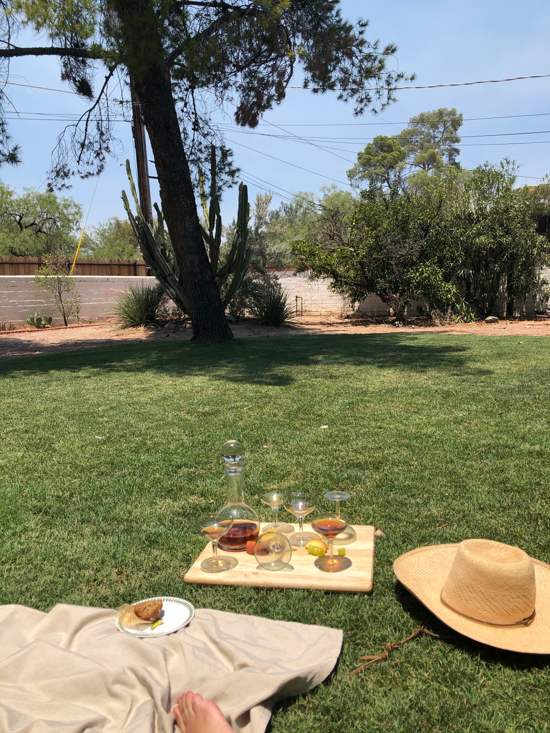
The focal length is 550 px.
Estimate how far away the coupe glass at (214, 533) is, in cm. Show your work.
Opposite edges: (213, 513), (220, 572)
Physical size: about 28.3 cm
Size in pixels = sqrt((220 - 213)^2 + (572 - 513)^2) = 59 px
Depth = focal length * physical size / size in pixels = 550 * 28.3 / 59 = 263.8 cm
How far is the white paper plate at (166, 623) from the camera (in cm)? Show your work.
Opposite edges: (116, 624), (194, 609)
Physical size: about 31.5 cm
Size in pixels = sqrt((194 - 116)^2 + (624 - 609)^2) = 79 px
Depth = focal length * physical size / size in pixels = 550 * 31.5 / 79 = 219.3 cm
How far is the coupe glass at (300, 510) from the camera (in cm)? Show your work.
Opposite edges: (300, 492), (302, 546)
Physical size: about 27.8 cm
Size in pixels = sqrt((302 - 300)^2 + (546 - 492)^2) = 54 px
Depth = focal length * physical size / size in pixels = 550 * 27.8 / 54 = 283.1 cm
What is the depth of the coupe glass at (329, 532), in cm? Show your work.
Opposite edges: (328, 512), (333, 572)
Physical size: about 28.5 cm
Size in pixels = sqrt((333 - 328)^2 + (572 - 512)^2) = 60 px
Depth = focal length * physical size / size in pixels = 550 * 28.5 / 60 = 261.2 cm
